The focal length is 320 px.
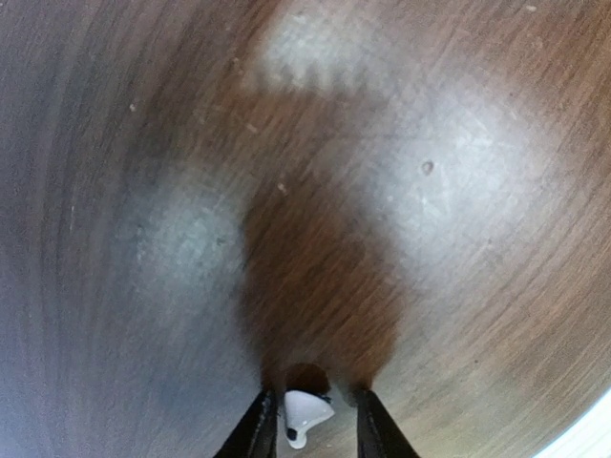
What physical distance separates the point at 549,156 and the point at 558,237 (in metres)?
0.024

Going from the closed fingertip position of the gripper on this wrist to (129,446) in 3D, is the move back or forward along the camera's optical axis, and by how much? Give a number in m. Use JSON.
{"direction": "forward", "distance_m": 0.019}

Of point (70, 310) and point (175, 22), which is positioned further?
point (70, 310)

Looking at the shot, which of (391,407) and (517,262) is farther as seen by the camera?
(391,407)

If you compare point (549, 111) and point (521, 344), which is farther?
point (521, 344)

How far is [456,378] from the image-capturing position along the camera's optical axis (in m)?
0.092

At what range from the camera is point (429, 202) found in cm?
6.9

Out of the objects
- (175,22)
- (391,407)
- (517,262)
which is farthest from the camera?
(391,407)

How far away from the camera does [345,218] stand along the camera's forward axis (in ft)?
0.232

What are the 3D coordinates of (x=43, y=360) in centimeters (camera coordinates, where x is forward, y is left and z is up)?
(9.2, 11.0, -4.9)

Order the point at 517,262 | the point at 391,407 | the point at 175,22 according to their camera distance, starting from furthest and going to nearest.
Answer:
the point at 391,407 → the point at 517,262 → the point at 175,22

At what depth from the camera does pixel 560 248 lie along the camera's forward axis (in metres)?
0.074

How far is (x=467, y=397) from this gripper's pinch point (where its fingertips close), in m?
0.054

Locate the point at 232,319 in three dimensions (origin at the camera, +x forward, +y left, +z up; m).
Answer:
(0.081, 0.021, -0.021)

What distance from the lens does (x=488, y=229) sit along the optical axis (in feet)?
0.236

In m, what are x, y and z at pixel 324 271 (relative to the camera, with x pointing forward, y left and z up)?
(0.076, -0.002, -0.008)

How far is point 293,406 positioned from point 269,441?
0.52 inches

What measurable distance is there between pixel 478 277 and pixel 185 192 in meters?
0.076

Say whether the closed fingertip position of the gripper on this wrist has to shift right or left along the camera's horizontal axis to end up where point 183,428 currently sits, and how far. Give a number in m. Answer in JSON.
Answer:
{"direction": "left", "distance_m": 0.051}

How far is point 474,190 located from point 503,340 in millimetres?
52

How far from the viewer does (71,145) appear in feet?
0.205

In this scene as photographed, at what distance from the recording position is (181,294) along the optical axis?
78mm

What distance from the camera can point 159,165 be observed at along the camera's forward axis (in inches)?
2.58

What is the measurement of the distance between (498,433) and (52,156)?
7.52 inches

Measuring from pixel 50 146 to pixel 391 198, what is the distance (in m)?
0.088

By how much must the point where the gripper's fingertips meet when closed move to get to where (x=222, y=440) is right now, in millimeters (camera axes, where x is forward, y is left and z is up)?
(11, 36, -25)

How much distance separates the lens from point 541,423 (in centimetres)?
10.9
